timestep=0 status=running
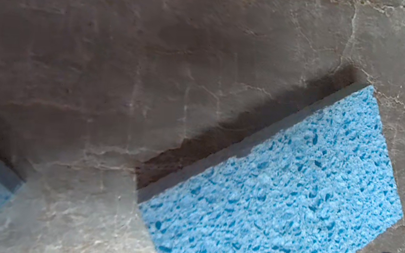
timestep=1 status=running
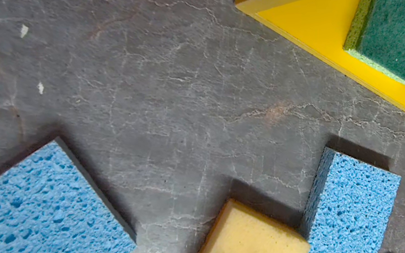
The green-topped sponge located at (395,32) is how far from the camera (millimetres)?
214 millimetres
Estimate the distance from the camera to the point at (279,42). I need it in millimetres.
230 millimetres
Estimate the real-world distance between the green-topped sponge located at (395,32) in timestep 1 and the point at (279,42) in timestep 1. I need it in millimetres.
87 millimetres
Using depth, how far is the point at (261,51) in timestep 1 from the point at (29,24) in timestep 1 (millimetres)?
135 millimetres
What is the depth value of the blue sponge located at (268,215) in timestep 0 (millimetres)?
153 millimetres
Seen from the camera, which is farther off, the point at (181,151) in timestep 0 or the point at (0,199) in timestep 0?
the point at (181,151) in timestep 0
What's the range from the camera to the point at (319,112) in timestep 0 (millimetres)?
149 millimetres
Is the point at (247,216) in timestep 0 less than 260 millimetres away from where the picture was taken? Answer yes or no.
yes
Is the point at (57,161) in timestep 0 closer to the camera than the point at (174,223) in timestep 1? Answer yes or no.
yes
